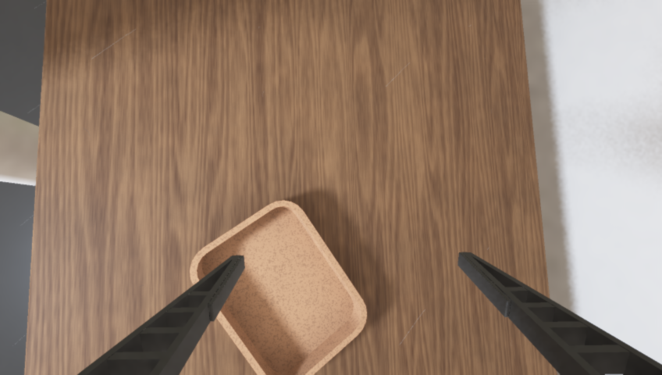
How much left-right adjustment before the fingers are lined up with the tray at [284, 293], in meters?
left 0.056 meters
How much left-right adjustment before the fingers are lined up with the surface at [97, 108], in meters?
left 0.229 meters
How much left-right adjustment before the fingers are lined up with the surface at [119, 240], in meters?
left 0.205 meters
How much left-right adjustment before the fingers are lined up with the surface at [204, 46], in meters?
left 0.142 meters
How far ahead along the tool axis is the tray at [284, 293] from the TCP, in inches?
~5.7 inches
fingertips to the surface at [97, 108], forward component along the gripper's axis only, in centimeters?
~16.3 centimeters
